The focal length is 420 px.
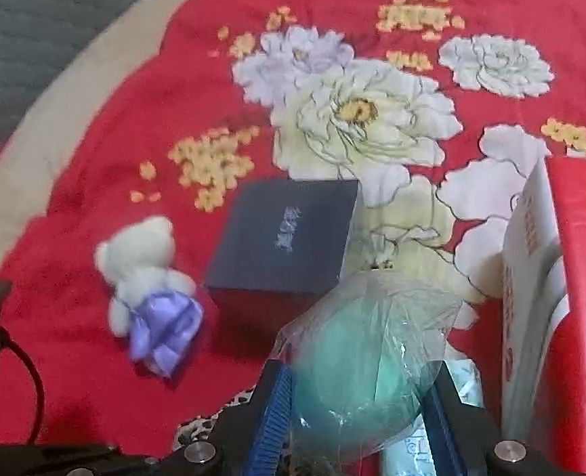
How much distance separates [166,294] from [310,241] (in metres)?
0.101

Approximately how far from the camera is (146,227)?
11.02 inches

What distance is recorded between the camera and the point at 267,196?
235mm

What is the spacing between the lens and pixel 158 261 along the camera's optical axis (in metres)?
0.271

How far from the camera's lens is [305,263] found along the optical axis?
0.200 meters

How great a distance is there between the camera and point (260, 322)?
22.7 centimetres

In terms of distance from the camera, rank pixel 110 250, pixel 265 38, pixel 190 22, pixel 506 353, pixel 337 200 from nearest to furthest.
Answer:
pixel 506 353 → pixel 337 200 → pixel 110 250 → pixel 265 38 → pixel 190 22

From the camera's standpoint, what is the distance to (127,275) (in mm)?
265

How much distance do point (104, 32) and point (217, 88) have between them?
0.447m

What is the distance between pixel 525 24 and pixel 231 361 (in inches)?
16.81

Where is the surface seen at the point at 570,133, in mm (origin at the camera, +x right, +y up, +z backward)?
(209, 86, -263)

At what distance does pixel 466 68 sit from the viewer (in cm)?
33.6

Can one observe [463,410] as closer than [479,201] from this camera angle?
Yes

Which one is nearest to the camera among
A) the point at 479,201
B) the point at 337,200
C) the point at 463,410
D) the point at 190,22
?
the point at 463,410

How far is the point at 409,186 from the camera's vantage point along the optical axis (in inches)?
10.76

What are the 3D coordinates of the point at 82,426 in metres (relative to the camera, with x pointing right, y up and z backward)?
(-0.152, -0.126, -0.245)

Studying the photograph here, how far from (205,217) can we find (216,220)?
0.43 inches

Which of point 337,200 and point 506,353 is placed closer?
point 506,353

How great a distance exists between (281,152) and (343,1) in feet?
0.865

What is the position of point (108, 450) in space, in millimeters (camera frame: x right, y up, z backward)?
(-95, -101, -173)

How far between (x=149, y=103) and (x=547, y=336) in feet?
1.435

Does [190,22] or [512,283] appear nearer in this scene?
[512,283]

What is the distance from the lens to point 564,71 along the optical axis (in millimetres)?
303
